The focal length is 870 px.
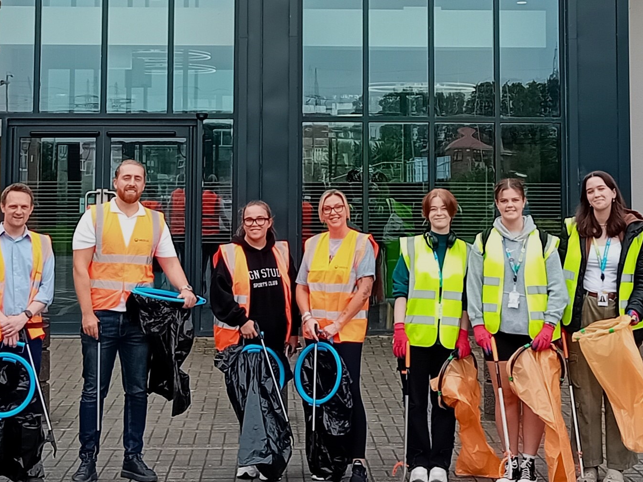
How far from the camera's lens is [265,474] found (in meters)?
5.06

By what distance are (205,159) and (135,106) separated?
109cm

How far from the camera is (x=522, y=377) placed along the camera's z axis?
4880mm

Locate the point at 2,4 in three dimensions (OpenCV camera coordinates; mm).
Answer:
(-3949, -2936, 10728)

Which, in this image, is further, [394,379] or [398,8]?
[398,8]

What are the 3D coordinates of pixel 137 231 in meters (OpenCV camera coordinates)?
(-1.11, -0.06, 5.23)

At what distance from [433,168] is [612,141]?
84.6 inches

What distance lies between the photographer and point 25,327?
16.6ft

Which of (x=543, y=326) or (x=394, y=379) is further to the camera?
(x=394, y=379)

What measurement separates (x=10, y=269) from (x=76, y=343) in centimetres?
562

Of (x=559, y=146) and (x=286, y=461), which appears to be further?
(x=559, y=146)

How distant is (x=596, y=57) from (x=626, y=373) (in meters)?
6.58

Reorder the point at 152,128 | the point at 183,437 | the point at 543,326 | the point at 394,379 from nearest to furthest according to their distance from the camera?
the point at 543,326, the point at 183,437, the point at 394,379, the point at 152,128

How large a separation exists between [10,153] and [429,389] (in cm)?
730

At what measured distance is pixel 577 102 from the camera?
10.5 metres

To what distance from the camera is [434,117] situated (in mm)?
10792

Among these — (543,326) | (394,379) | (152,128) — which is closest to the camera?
(543,326)

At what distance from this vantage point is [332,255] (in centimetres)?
531

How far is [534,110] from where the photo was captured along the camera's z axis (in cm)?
1079

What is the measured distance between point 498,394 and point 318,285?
124cm

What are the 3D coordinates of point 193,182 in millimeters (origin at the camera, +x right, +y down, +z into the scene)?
(-1590, -719, 10746)

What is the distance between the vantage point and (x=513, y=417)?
5118 mm

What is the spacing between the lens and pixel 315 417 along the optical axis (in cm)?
512
